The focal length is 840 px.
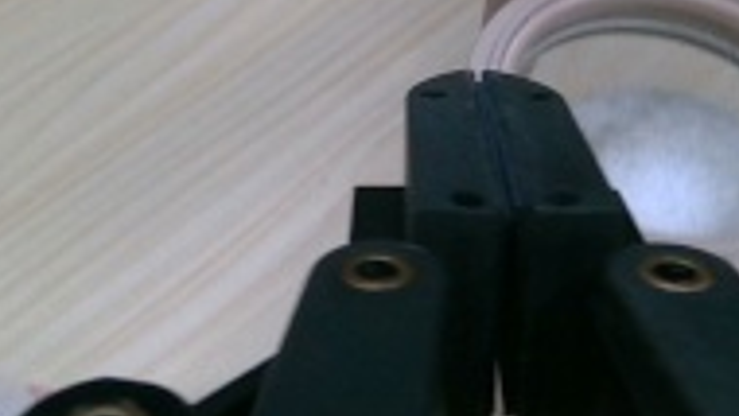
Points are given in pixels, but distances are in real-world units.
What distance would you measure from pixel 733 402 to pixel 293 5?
0.27 m

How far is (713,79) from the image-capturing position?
176 millimetres

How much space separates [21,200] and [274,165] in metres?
0.08

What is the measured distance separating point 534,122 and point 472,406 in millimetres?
35

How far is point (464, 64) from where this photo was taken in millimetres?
287

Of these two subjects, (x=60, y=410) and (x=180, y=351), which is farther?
(x=180, y=351)

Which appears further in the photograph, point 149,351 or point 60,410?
point 149,351

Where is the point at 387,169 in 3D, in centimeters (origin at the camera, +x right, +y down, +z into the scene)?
(0.6, -1.2, 26.3)

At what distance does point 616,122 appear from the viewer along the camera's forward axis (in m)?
0.17

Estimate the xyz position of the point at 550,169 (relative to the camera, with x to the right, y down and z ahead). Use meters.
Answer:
(0.019, -0.004, 0.088)

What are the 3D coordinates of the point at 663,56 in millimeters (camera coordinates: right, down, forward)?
(65, -33, 179)

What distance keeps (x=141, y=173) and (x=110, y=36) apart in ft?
0.21

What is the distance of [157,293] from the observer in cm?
24.2

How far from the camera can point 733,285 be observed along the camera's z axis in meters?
0.07

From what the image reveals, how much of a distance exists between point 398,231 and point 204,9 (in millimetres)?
233

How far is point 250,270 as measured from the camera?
244 mm

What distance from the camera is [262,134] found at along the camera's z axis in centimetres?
27.2

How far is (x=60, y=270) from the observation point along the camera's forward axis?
9.70 inches

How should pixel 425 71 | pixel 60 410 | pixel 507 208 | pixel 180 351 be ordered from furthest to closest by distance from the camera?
1. pixel 425 71
2. pixel 180 351
3. pixel 507 208
4. pixel 60 410

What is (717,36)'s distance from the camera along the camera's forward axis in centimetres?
17.5

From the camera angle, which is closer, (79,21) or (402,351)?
(402,351)

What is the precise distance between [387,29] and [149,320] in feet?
0.43

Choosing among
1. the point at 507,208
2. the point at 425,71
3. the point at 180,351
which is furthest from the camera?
the point at 425,71
